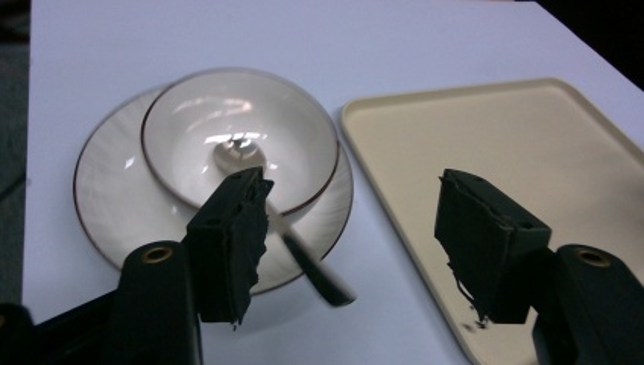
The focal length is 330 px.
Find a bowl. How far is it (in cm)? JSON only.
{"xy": [228, 104], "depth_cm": 22.6}
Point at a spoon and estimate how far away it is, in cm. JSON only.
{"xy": [237, 154], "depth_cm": 21.3}
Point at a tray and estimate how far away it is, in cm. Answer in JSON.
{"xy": [521, 133], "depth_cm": 38.7}
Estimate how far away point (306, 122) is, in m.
0.224
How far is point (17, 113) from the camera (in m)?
0.962
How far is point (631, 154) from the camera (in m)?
0.415
